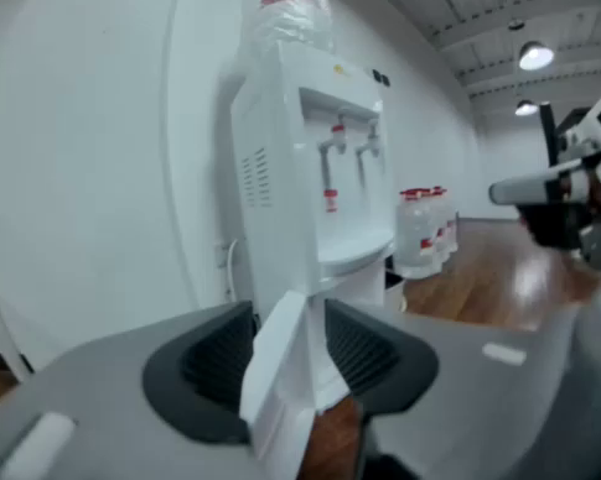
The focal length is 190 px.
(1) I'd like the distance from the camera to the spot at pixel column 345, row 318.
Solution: approx. 9.6 cm
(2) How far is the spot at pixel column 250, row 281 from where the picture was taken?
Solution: approx. 68.2 cm
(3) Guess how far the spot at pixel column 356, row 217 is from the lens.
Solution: approx. 38.7 cm
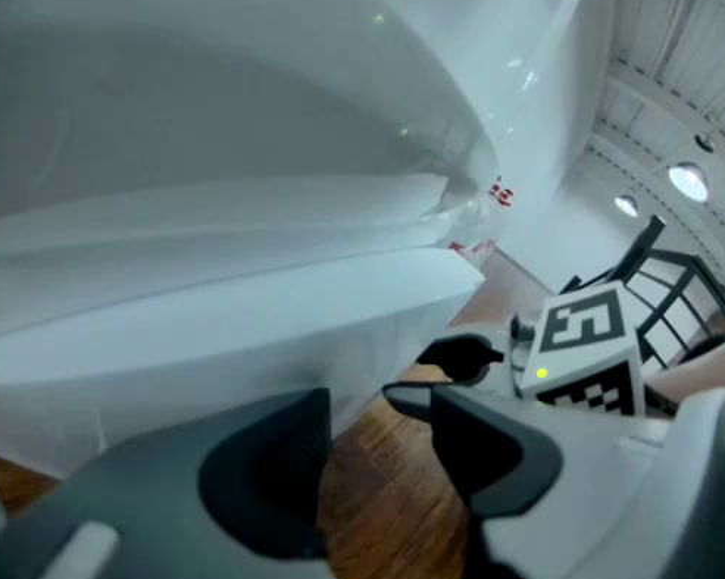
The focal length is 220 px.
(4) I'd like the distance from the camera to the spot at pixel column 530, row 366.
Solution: approx. 10.3 cm
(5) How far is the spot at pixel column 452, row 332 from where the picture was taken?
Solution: approx. 21.2 cm
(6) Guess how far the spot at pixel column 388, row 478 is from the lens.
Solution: approx. 32.7 cm
